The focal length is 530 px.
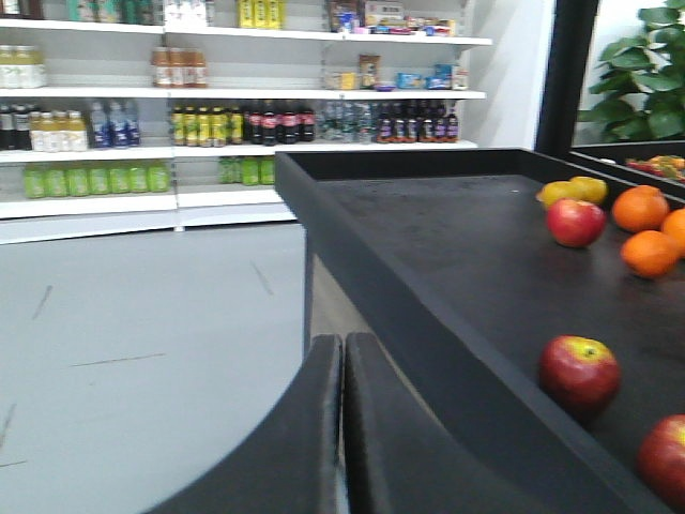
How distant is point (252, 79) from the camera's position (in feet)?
9.953

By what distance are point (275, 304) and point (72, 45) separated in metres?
1.750

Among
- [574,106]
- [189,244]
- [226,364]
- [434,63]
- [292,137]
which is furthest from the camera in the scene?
[434,63]

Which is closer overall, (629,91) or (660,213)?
(660,213)

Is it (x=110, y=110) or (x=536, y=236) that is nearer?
(x=536, y=236)

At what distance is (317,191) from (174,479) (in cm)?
80.9

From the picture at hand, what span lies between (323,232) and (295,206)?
0.193m

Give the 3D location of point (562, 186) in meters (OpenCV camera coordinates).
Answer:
(0.486, -0.117, 1.153)

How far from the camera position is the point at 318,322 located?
1297mm

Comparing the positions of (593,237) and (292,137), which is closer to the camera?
(593,237)

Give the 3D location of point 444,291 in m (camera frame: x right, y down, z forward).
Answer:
(0.158, 0.076, 0.786)

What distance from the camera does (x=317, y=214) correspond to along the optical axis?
3.267 feet

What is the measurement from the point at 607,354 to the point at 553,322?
0.672 ft

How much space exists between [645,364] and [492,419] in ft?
0.861

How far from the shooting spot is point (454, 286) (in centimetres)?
80.8

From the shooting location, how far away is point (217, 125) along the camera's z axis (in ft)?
9.207

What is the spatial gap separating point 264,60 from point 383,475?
316.0 cm

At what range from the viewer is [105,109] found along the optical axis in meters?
2.696

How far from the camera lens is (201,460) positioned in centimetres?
133.7

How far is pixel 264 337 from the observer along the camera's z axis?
6.162ft

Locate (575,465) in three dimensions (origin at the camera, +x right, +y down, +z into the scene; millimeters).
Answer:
(175, 166, 394)

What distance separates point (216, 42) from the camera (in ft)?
9.511

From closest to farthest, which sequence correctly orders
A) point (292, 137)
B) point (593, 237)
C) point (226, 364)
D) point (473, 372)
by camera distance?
point (473, 372) < point (593, 237) < point (226, 364) < point (292, 137)
